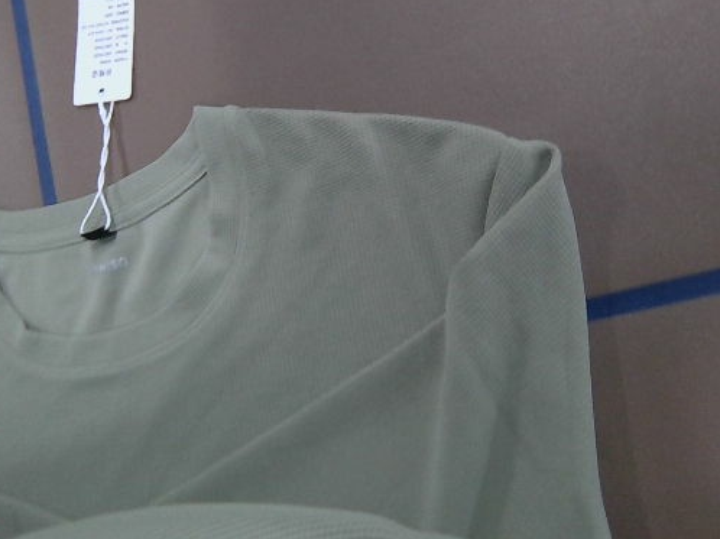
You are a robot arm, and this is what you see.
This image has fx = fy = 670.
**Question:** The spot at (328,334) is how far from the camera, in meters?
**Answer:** 0.326

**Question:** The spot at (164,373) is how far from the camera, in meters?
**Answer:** 0.358

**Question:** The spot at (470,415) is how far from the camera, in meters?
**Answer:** 0.304

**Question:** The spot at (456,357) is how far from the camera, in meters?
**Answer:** 0.303

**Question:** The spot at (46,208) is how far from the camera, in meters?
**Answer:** 0.390

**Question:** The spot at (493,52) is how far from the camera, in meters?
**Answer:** 0.309

